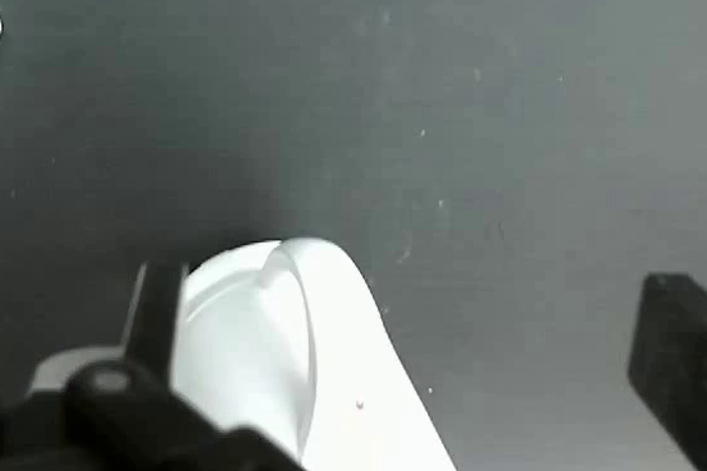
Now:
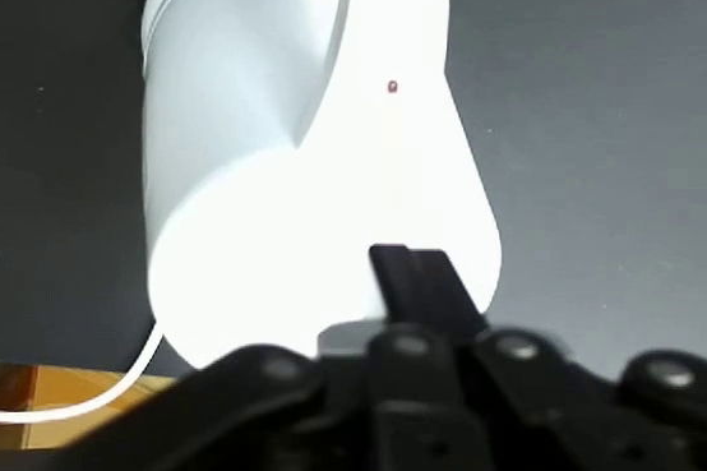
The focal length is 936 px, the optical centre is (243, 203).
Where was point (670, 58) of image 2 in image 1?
[568, 293]
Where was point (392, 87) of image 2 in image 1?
[359, 405]
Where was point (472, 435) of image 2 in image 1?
on the gripper
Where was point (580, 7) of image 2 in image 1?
[487, 272]
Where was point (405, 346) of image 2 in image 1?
on the gripper
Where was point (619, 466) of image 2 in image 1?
on the gripper
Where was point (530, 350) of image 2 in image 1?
on the gripper
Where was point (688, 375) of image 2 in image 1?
on the gripper
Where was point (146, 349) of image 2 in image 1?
out of view
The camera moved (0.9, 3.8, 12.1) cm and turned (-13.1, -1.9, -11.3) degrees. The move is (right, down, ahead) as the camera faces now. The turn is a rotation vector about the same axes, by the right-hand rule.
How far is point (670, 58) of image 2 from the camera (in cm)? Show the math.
Same point in image 1: (568, 293)
Lens distortion: small
With the camera's turn undone = (568, 293) rotated by (13.1, 1.9, 11.3) degrees = (599, 145)
Disparity in y = 145 - 58 = 87 px
Pixels from centre = 145 - 203 = -58 px
Depth = (focal length × move down - pixels from centre × move ahead) / disparity = (936 × 3.8 - (-58) × 12.1) / 87 = (3556.8 - (-701.8)) / 87 = 4258.6 / 87 = 48.9 cm
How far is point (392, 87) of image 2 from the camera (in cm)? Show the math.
Same point in image 1: (359, 405)
Lens distortion: small
With the camera's turn undone = (359, 405) rotated by (13.1, 1.9, 11.3) degrees = (367, 211)
Disparity in y = 211 - 87 = 124 px
Pixels from centre = 211 - 203 = 8 px
Depth = (focal length × move down - pixels from centre × move ahead) / disparity = (936 × 3.8 - 8 × 12.1) / 124 = (3556.8 - 96.8) / 124 = 3460 / 124 = 27.9 cm
